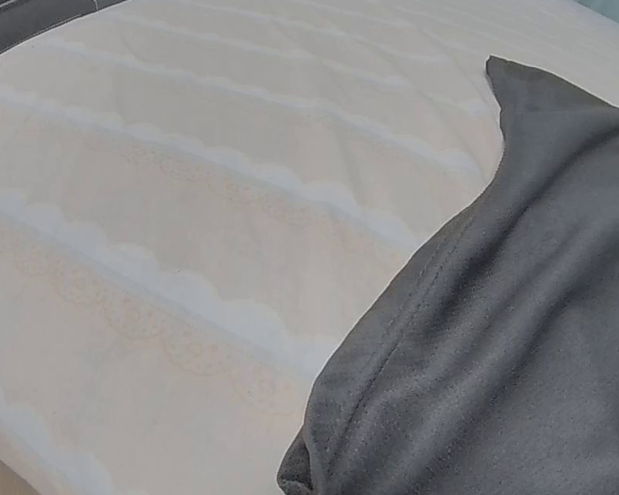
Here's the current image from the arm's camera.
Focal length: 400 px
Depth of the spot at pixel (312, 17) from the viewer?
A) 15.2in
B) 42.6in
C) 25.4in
A
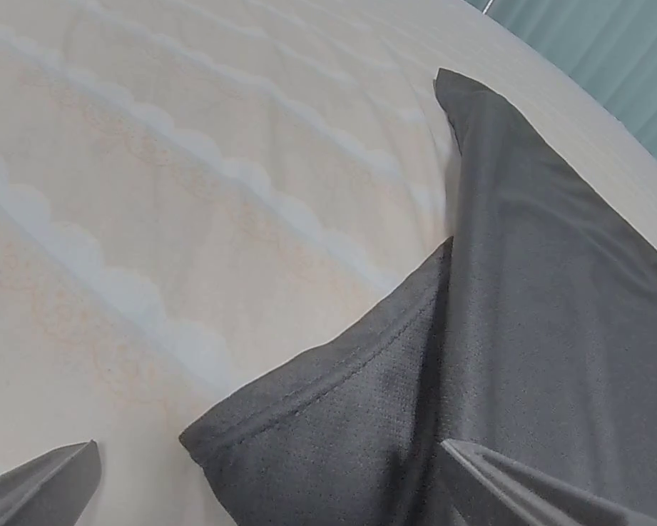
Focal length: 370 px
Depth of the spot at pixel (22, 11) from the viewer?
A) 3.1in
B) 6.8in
B
